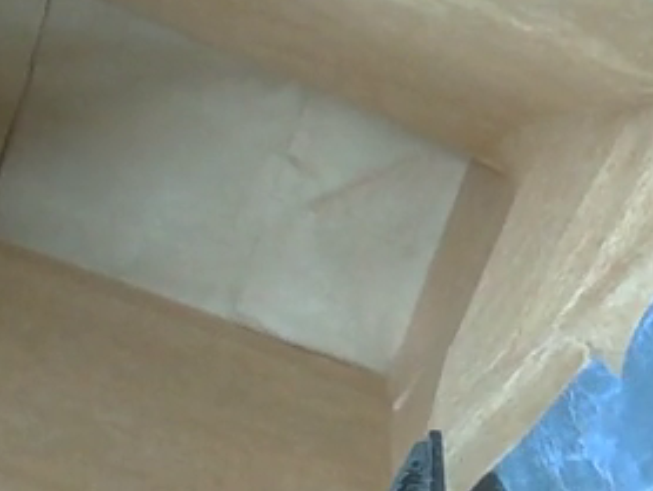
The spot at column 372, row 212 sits 38.5 cm from the camera.
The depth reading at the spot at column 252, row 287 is 39.1 cm.
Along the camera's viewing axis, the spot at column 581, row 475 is 41.4 cm out.
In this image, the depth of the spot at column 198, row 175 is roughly 38.7 cm.
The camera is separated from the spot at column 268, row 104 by 38.3 cm.
